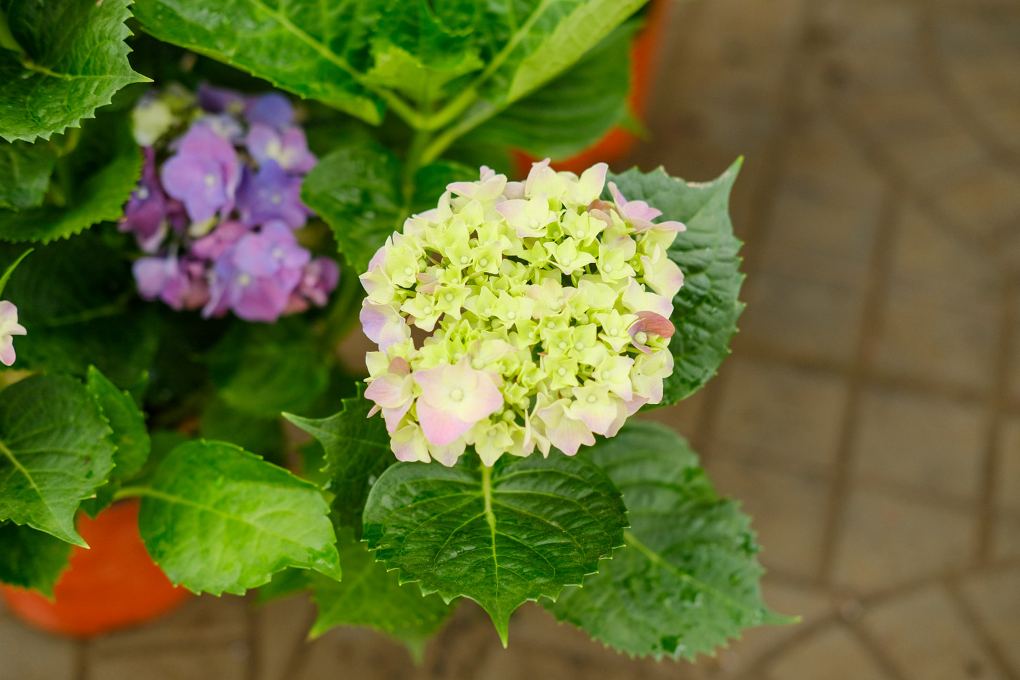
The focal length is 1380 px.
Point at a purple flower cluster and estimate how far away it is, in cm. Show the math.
Position in the image: (228, 212)
Edge pixels: (224, 90), (239, 316)
Apparent size = √((239 − 224)² + (316 − 90)²) = 226 px
Real size ≈ 11.2 cm
Distance from the camera = focal length × real size ÷ apparent size = 1380 × 11.2 ÷ 226 = 68.4 cm
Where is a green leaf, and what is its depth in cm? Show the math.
Position in the image: (495, 528)
Edge pixels: (366, 530), (625, 524)
Apparent size = √((625 − 366)² + (530 − 524)²) = 259 px
Real size ≈ 10.7 cm
Distance from the camera = focal length × real size ÷ apparent size = 1380 × 10.7 ÷ 259 = 57.0 cm
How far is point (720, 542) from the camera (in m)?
0.66
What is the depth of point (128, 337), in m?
0.72
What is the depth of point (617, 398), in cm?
54.0
